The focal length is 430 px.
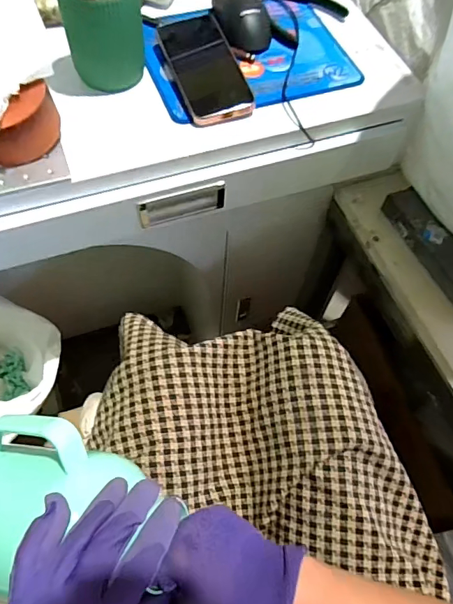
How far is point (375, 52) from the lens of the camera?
24.45 inches

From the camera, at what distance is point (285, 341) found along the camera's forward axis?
0.465m

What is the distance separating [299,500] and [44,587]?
24.2 centimetres

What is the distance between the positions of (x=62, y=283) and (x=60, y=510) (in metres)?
0.750

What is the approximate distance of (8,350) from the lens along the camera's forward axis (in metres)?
0.907

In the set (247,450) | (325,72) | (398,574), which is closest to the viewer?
(398,574)

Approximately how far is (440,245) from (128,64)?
1.455ft

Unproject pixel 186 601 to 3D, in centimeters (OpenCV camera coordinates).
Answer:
(-3.1, 23.2, 30.2)

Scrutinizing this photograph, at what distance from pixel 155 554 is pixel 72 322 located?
2.712 ft

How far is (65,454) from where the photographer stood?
12.41 inches

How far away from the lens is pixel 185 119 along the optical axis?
20.97 inches

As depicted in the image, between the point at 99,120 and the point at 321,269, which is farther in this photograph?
the point at 321,269

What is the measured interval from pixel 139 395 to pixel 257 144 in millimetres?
321

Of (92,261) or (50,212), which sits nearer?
(50,212)

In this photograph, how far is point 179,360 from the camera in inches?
17.75

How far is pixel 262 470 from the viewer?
0.432m

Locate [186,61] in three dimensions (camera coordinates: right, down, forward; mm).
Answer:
(-74, -438, 863)

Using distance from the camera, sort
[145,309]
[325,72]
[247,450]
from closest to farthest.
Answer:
[247,450] → [325,72] → [145,309]

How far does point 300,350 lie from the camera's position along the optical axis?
451 millimetres

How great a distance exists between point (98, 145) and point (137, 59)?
125 mm

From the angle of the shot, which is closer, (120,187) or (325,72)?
(120,187)

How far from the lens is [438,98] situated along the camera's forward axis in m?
0.498

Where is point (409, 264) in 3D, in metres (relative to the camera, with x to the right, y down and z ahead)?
(0.244, -0.046, 0.585)
